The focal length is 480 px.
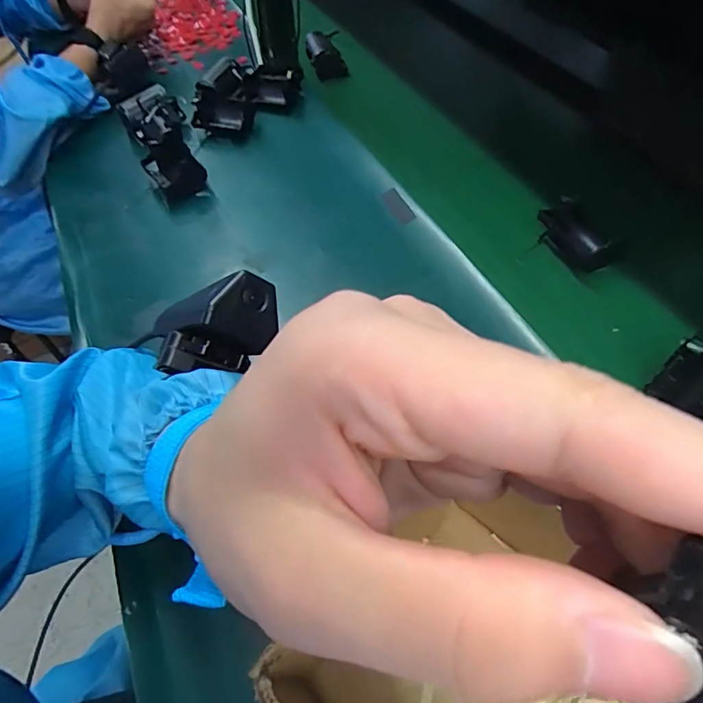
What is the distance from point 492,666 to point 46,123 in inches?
27.73

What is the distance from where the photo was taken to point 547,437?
67 mm

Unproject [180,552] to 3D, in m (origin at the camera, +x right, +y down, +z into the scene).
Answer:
(-0.117, 0.137, 0.330)

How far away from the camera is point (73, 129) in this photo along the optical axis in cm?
61.6

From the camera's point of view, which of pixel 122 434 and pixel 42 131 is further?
pixel 42 131

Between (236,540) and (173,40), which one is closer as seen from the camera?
(236,540)

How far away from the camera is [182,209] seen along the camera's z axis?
547 mm

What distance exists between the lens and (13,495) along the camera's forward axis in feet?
0.789

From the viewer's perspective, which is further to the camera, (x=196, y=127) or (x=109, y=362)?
(x=196, y=127)

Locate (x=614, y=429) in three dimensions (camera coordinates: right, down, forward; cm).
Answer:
(3.4, 1.0, 6.3)

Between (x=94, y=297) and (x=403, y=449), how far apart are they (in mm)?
472

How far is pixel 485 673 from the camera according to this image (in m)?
0.067

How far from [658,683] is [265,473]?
0.066 metres

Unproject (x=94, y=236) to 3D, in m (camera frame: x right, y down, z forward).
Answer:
(-0.280, -0.126, 0.528)

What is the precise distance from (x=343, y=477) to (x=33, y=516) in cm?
23.2

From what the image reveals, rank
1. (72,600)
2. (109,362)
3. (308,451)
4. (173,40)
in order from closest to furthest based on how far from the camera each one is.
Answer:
(308,451) < (109,362) < (173,40) < (72,600)

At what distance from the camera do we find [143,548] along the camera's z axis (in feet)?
1.086

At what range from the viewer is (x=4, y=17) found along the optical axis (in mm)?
843

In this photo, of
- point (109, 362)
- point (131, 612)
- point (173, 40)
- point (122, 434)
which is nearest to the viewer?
point (122, 434)

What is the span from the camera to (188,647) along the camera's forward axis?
11.89 inches

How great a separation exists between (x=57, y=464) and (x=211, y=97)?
0.533 m

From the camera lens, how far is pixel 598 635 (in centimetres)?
6.5

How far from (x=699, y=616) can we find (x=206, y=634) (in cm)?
31.0
